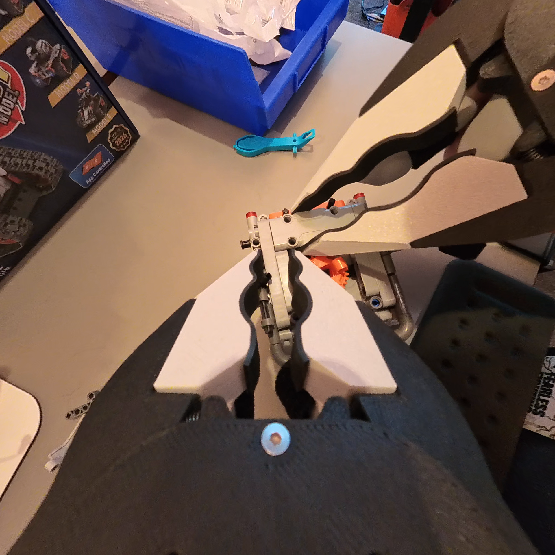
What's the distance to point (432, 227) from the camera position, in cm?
From the lens, point (432, 227) is about 10.2 cm away.

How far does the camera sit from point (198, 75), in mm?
The depth of point (198, 75) is 247 mm.

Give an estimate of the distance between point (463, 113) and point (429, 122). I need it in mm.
As the crow flies, point (463, 113) to point (429, 122) is 18 mm.

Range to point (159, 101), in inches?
The camera sees point (159, 101) at a depth of 12.5 in.

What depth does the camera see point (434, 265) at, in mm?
From where the picture was taken, point (434, 265) is about 249 mm away.

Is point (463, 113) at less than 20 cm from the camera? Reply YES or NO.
YES

